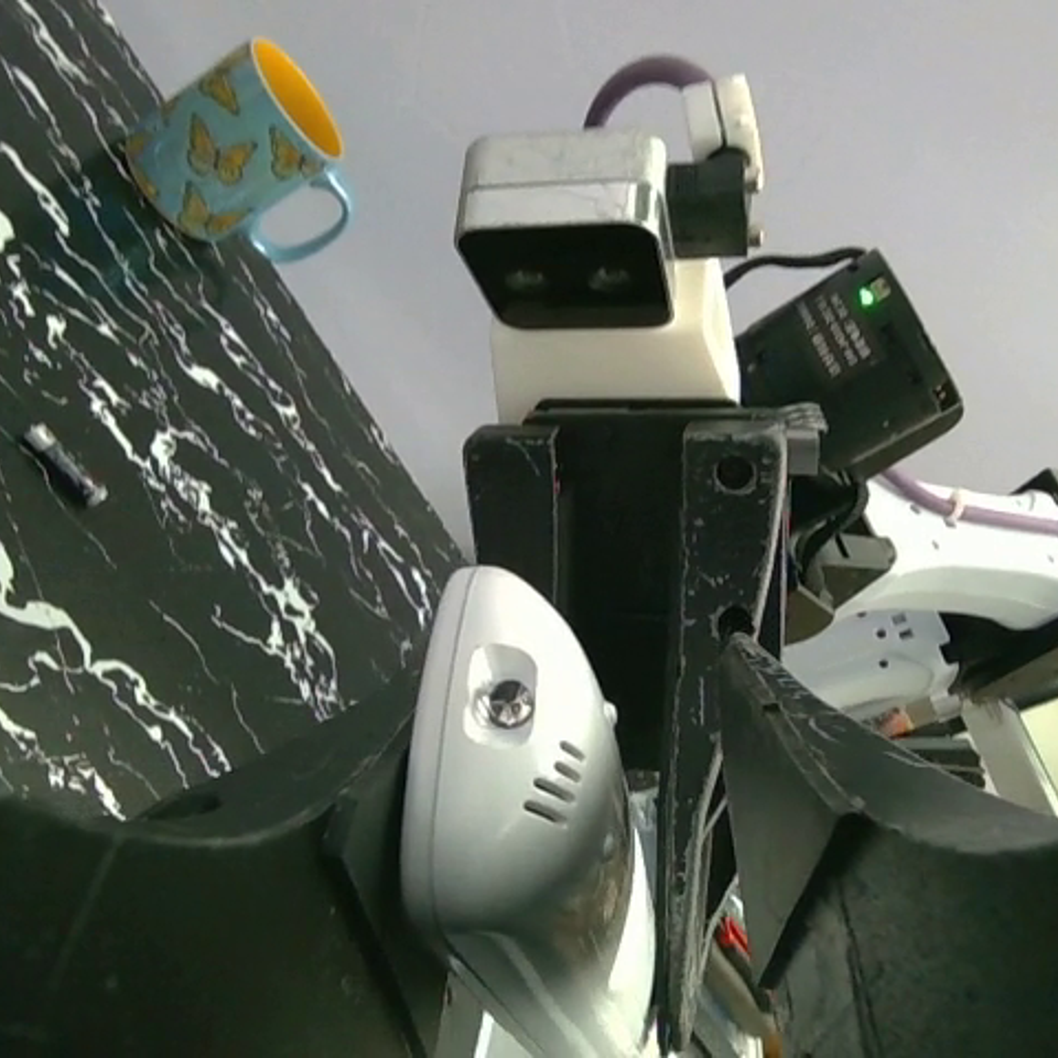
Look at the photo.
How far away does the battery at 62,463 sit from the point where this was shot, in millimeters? Approx. 399 mm
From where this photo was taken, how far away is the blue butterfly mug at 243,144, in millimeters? Approx. 540 mm
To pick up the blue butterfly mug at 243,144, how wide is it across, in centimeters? Approx. 13 cm
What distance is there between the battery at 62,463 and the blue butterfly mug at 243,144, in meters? Approx. 0.26 m
